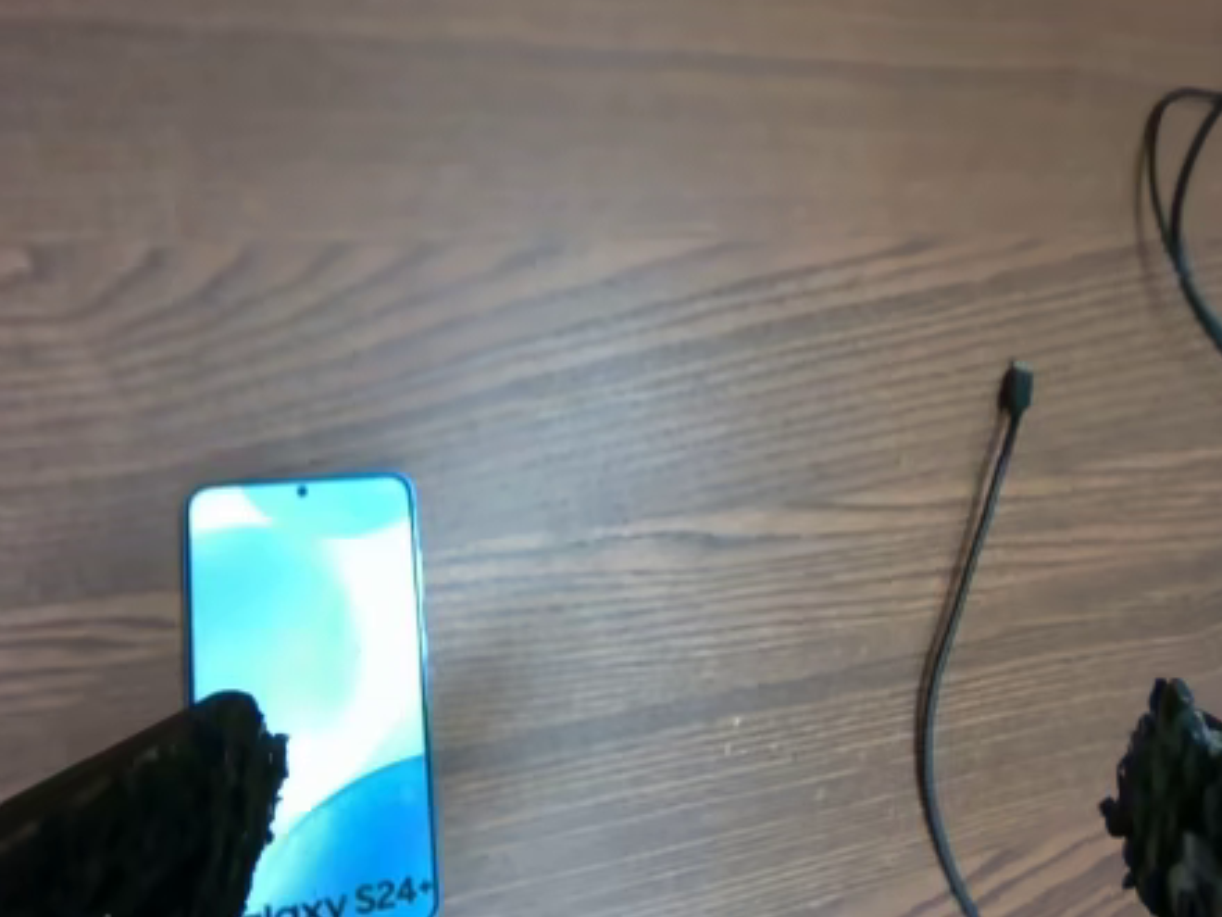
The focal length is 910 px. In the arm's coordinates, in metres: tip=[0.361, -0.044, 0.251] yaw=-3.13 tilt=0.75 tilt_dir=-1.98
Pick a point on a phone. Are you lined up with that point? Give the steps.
Phone: pixel (306, 629)
Where the gripper would land if lowered straight down: (461, 654)
Offset right in the picture ≈ -0.053 m
Offset up in the picture ≈ 0.009 m
Picture right, in the arm's axes = (cos(yaw), sin(yaw)) = (cos(-3.13), sin(-3.13)) = (-1.000, -0.012)
Picture up, in the arm's axes = (-sin(yaw), cos(yaw)) = (0.012, -1.000)
Move = offset right × picture right + offset up × picture up = -0.053 × (-1.000, -0.012) + 0.009 × (0.012, -1.000) = (0.053, -0.008) m
Goal = tip + move = (0.361, -0.044) + (0.053, -0.008) = (0.414, -0.052) m
Distance to move = √(0.053² + (-0.008)²) = 0.054 m
Lined up (within 0.02 m)? 0.054 ≥ 0.02, so no
